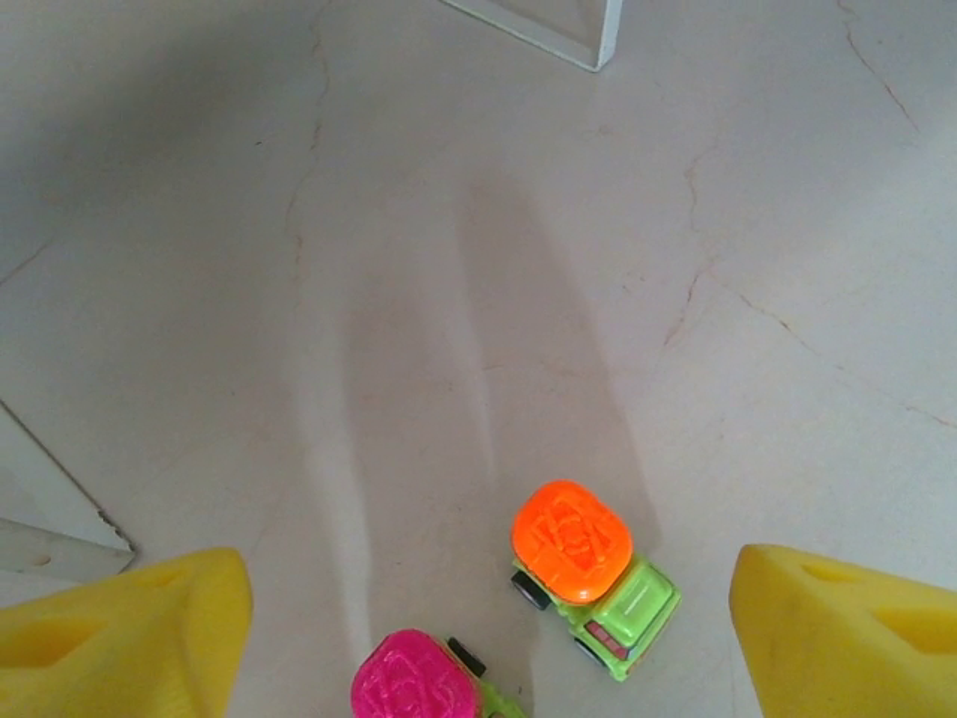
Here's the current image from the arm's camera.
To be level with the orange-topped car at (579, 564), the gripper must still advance 0.04m.
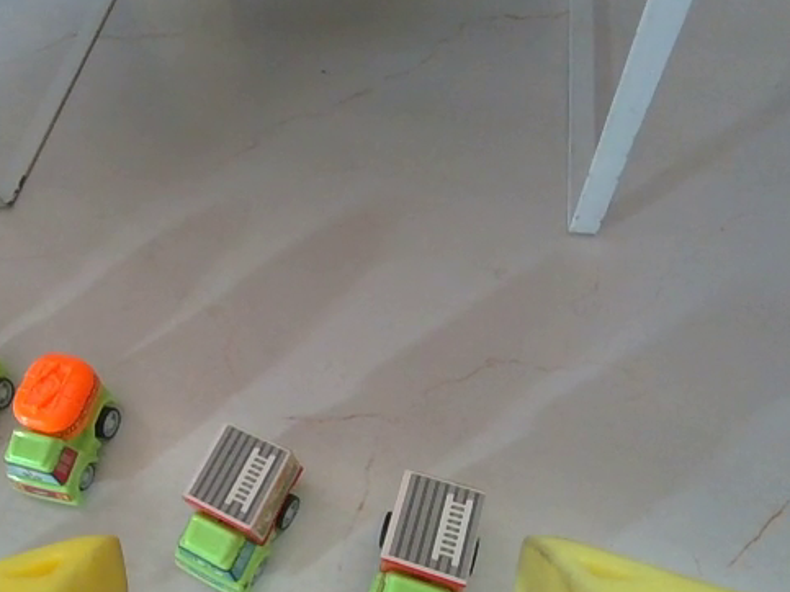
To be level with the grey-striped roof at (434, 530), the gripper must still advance 0.08m.
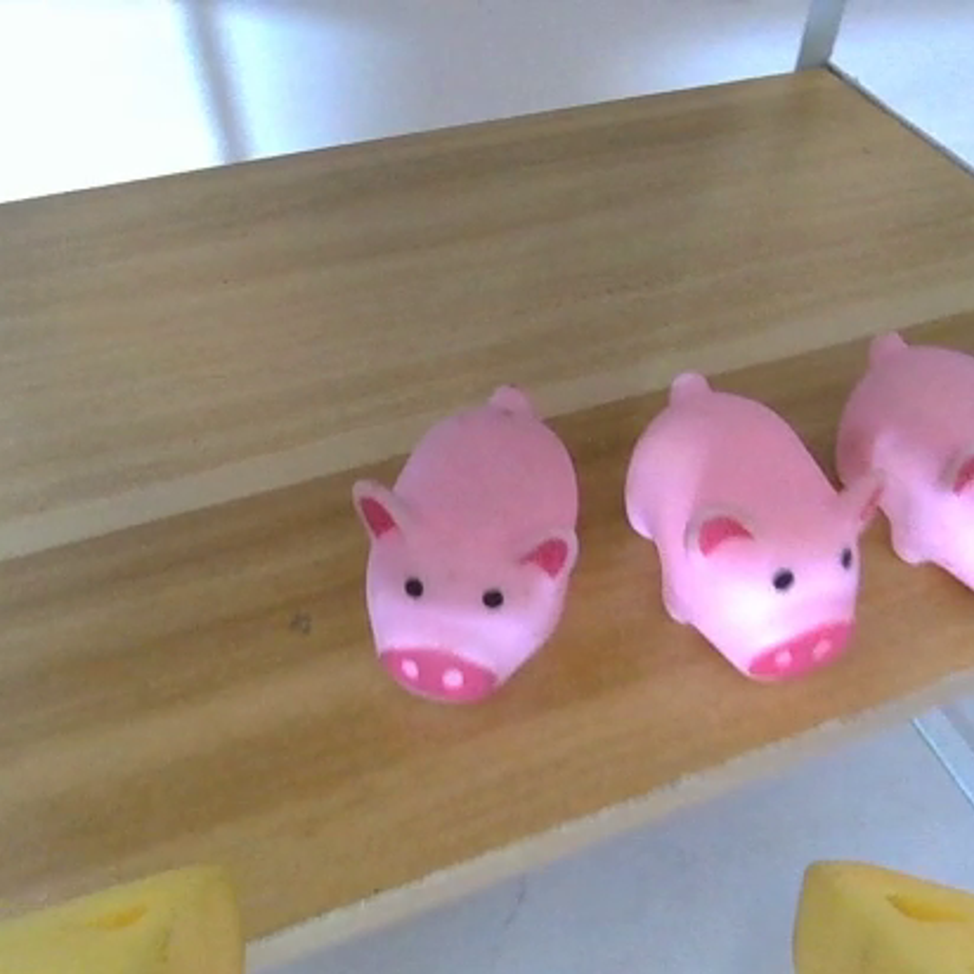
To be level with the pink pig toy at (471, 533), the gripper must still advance 0.05m.
